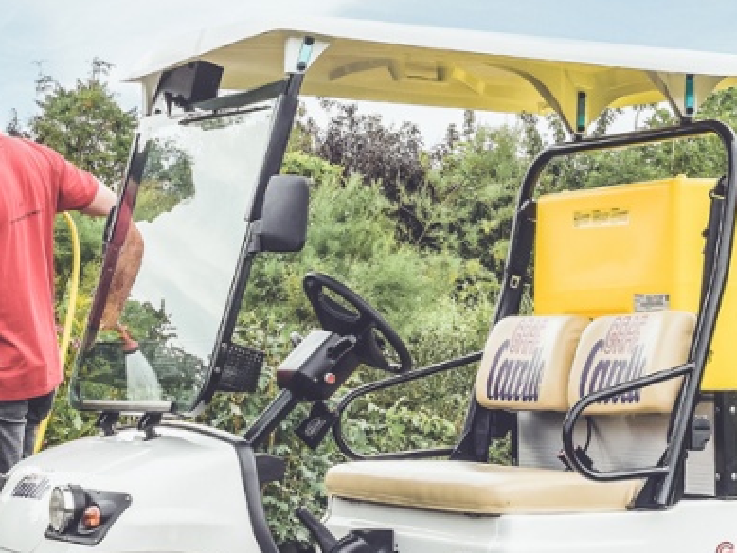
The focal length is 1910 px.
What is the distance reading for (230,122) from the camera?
6.08 metres

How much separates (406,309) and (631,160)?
9146mm

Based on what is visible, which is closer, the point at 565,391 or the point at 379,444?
the point at 565,391

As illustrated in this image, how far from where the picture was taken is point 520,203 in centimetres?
729

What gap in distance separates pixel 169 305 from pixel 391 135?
50.9 ft

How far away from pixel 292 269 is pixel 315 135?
889cm

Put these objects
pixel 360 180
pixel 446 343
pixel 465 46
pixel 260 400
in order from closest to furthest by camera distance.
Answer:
pixel 465 46 < pixel 260 400 < pixel 446 343 < pixel 360 180

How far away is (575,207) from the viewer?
22.4ft

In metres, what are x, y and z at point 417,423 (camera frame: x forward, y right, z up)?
(9.84, 0.25, -0.76)

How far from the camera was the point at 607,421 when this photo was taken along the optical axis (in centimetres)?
655

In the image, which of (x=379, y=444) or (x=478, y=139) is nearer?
(x=379, y=444)

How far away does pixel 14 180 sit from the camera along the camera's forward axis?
6.73 metres

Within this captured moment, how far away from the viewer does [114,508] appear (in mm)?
5291

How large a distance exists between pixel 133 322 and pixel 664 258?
5.74 feet

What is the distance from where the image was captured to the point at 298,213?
18.1ft

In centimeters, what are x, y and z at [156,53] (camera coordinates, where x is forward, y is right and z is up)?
(638, -70, 73)

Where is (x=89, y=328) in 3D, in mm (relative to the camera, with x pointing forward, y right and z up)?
(6457, -934, -176)

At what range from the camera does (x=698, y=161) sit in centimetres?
2342

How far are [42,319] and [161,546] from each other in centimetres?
173

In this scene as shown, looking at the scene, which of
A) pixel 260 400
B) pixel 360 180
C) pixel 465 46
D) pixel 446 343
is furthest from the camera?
pixel 360 180

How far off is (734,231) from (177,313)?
1.76m

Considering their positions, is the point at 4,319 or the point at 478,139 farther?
the point at 478,139

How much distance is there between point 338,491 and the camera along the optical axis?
6492 mm
